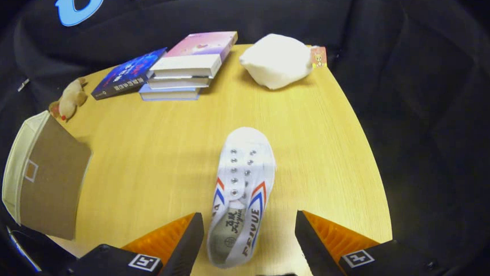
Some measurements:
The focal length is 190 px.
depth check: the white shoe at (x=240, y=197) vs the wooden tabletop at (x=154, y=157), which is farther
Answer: That would be the wooden tabletop.
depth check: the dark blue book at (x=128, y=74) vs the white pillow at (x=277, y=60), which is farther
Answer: That would be the dark blue book.
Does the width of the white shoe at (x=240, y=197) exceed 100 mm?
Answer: Nope.
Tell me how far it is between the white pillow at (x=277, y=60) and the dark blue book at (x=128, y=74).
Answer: About 425 mm.
